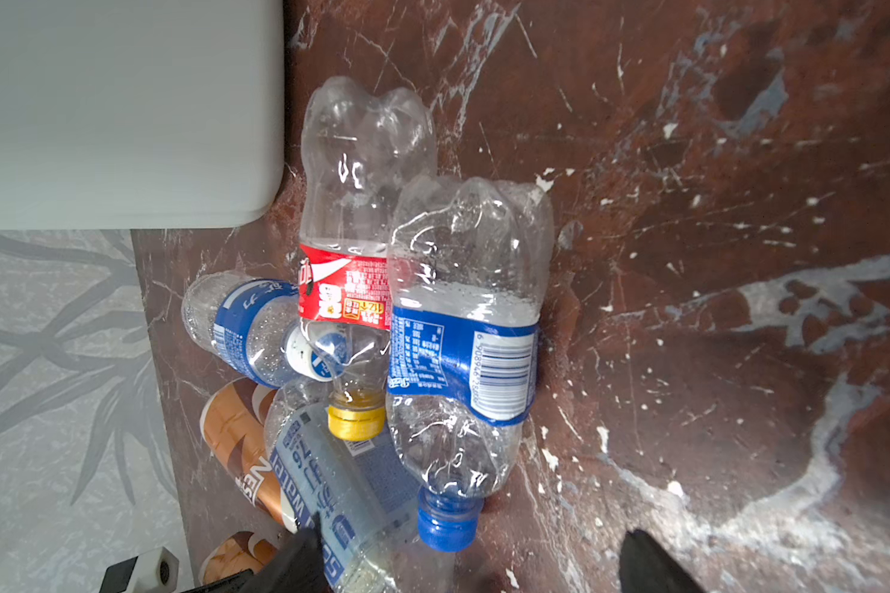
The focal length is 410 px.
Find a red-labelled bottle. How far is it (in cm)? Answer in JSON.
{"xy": [344, 288], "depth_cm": 18.1}
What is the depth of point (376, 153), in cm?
16.8
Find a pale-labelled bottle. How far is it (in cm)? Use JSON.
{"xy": [341, 514], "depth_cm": 20.0}
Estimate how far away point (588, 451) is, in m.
0.169
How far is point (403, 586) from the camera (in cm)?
19.0
